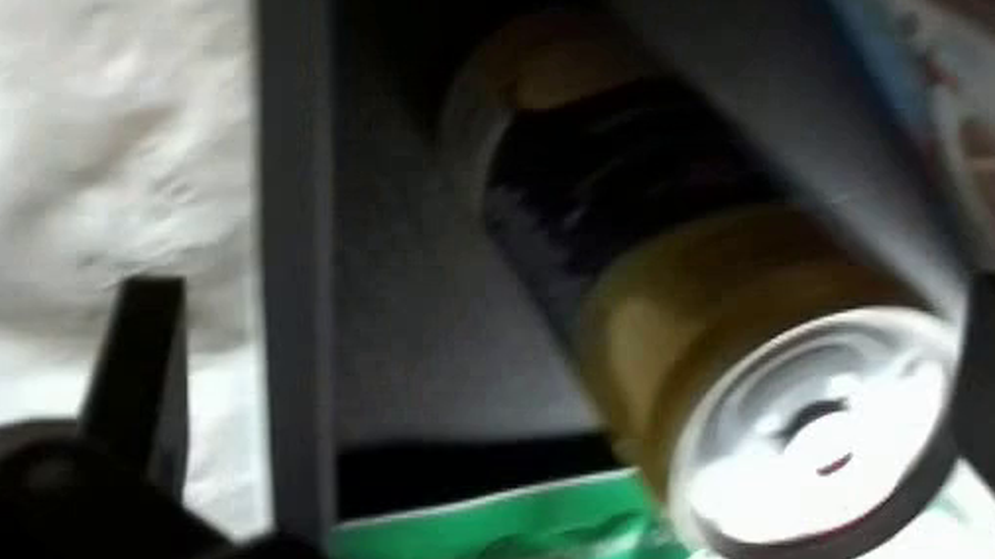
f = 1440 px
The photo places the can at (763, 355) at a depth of 8.9 inches.
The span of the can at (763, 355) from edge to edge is 2.0 inches.
